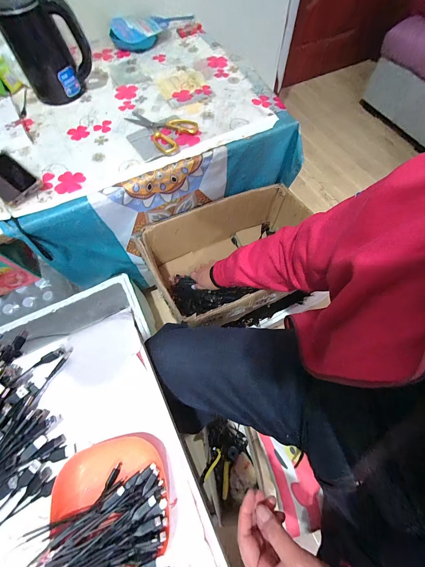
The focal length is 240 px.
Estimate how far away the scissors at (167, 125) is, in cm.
56.3
